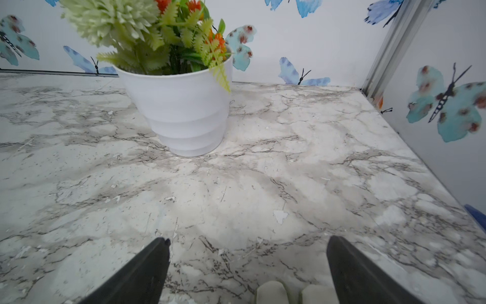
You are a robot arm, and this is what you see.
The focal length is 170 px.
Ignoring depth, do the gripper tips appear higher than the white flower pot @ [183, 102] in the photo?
No.
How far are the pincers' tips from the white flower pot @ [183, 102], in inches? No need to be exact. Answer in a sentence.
The distance separating the white flower pot @ [183, 102] from the fingertips is 5in.
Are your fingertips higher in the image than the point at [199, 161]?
No.
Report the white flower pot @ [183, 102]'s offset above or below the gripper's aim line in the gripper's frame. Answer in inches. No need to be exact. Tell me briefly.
Move 2in up.
